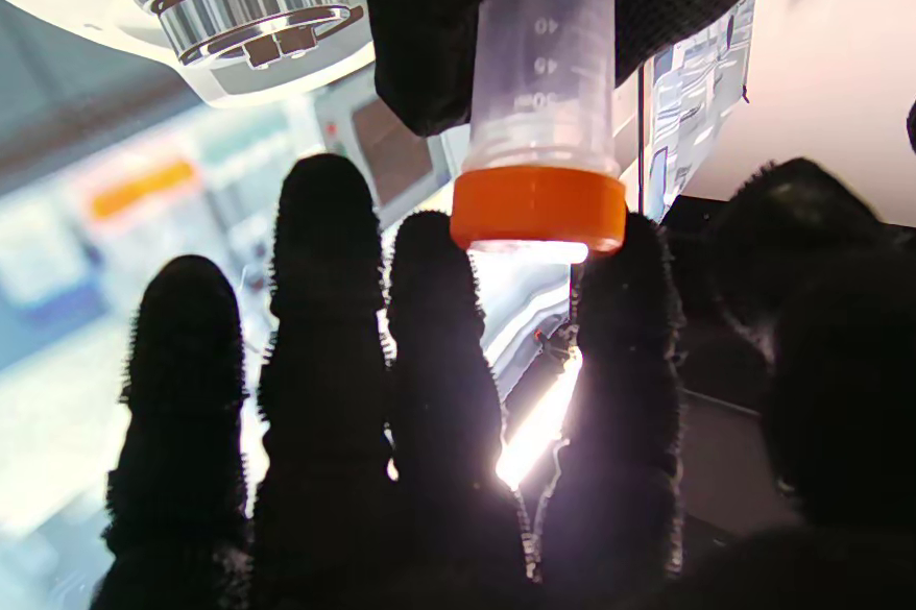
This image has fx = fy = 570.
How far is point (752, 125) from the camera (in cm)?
327.0
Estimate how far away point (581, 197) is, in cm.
10.3
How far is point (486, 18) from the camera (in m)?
0.109
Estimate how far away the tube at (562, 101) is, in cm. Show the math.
Actual span ≈ 2.7 cm
Opposite edges: (473, 100), (612, 103)
Span in pixels = sqrt((612 - 473)^2 + (103 - 100)^2) = 139 px
Depth = focal length * actual span / span in pixels = 570 * 2.7 / 139 = 11.1 cm
